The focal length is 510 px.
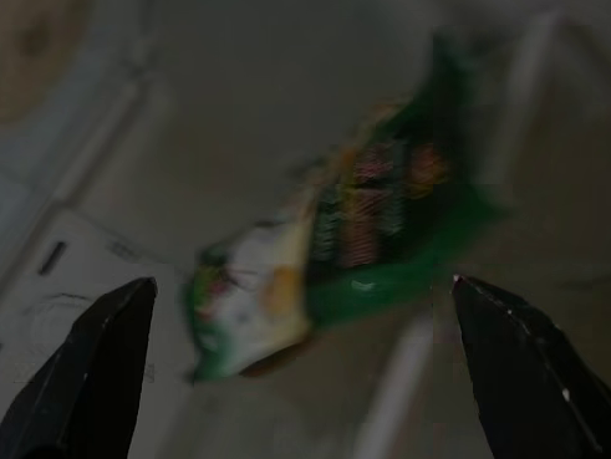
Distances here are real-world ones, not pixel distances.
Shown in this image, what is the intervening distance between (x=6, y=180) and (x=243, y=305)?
0.265 metres

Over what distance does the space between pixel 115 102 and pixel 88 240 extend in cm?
12.1

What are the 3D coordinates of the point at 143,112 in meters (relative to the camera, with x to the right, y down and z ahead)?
(-0.137, -0.099, 0.423)

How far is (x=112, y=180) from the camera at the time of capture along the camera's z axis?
401 mm

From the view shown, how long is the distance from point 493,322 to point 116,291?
0.235 ft

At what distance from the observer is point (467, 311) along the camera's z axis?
10.6cm

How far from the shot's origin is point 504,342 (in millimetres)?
90

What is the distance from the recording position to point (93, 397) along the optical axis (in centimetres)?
7.4

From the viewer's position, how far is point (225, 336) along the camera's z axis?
0.227 m

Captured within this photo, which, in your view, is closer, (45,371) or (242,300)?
(45,371)

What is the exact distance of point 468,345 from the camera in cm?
10.4

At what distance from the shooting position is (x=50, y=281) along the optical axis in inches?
14.31

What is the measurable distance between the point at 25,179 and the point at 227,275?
0.238 m

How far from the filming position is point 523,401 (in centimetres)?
8.3

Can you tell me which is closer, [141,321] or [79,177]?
[141,321]

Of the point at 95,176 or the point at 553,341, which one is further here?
the point at 95,176

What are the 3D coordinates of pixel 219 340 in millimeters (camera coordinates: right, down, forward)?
(-40, 51, 230)

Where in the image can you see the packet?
[349,244]
